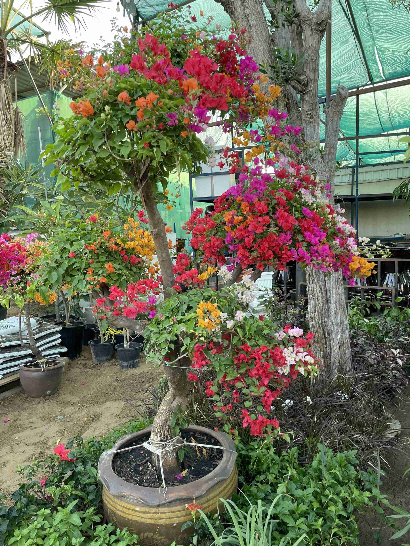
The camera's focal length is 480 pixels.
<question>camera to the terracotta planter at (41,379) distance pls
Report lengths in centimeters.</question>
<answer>394.5 centimeters</answer>
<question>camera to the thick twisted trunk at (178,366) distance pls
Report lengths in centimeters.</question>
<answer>223.1 centimeters</answer>
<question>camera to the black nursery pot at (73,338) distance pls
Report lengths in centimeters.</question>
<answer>491.9 centimeters</answer>
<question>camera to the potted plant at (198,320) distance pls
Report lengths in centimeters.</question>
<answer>195.1 centimeters</answer>
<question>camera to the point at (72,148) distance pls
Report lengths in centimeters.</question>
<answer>185.8 centimeters</answer>
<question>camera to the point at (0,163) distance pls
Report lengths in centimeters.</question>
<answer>512.4 centimeters</answer>
